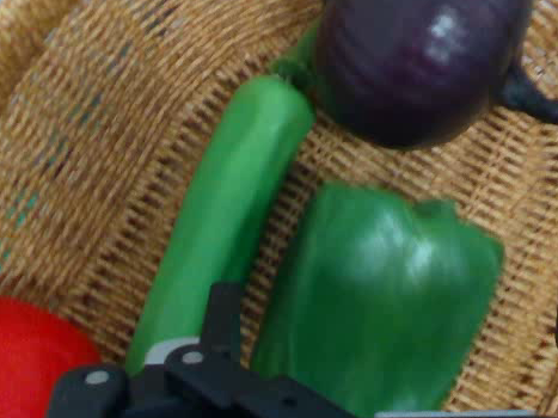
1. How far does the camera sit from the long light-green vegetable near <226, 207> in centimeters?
25.3 cm
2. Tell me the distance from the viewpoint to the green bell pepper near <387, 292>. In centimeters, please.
20.6 cm
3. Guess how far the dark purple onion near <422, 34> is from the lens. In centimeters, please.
21.9 cm
